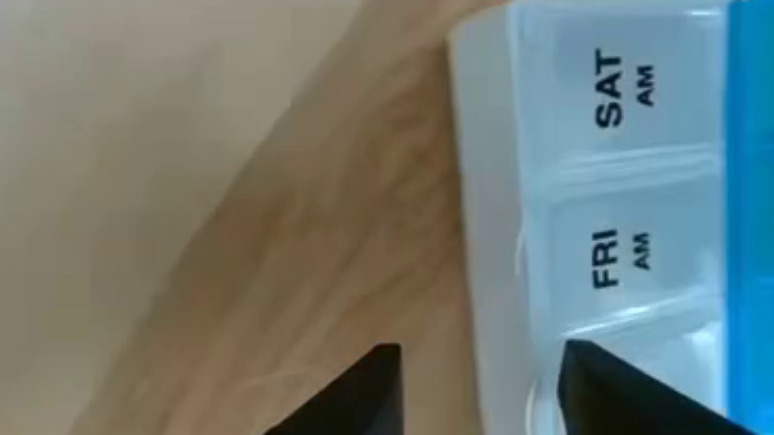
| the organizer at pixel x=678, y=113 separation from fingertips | 56 mm |
